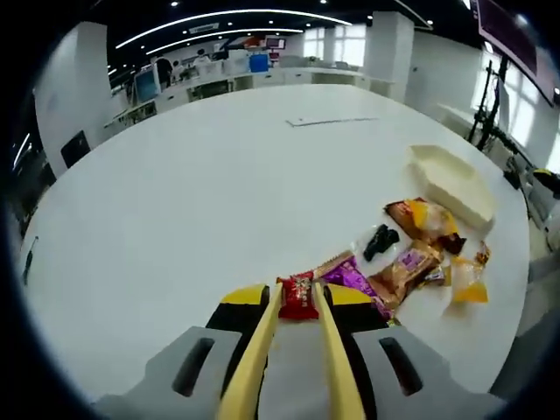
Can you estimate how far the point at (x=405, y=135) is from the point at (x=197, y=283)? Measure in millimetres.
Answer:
537 millimetres
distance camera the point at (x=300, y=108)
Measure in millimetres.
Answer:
492 millimetres
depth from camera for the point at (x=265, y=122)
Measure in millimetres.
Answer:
409 millimetres
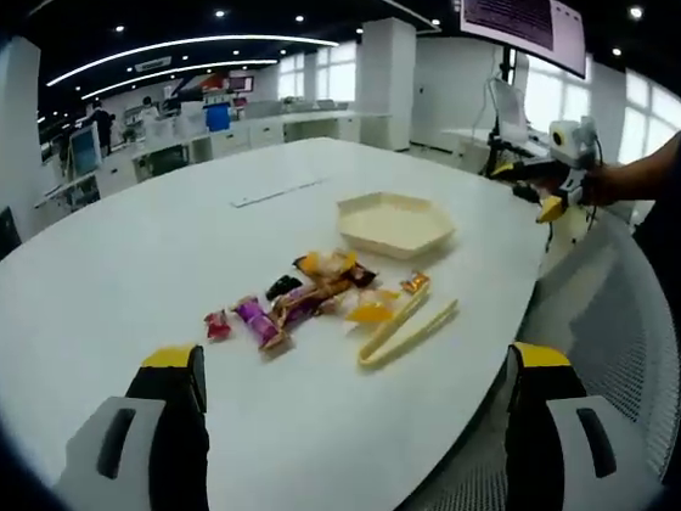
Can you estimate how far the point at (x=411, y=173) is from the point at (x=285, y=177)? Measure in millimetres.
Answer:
399 millimetres
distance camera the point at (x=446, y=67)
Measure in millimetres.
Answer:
3539 millimetres
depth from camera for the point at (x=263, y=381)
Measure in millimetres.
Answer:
224 millimetres
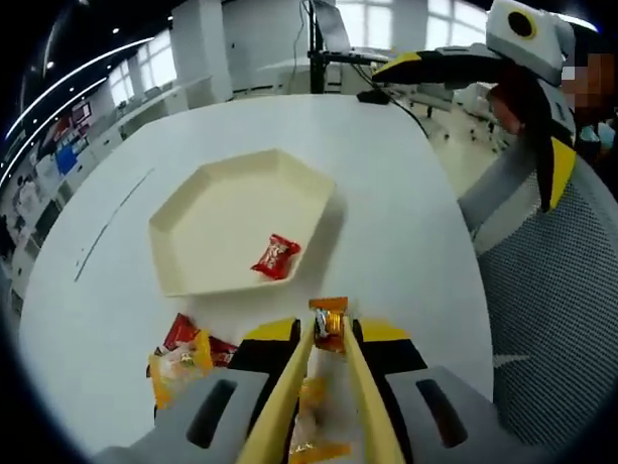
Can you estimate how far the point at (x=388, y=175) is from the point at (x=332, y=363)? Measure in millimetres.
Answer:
243 millimetres
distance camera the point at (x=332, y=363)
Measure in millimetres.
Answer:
137 millimetres
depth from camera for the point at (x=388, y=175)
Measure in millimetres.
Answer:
274 millimetres
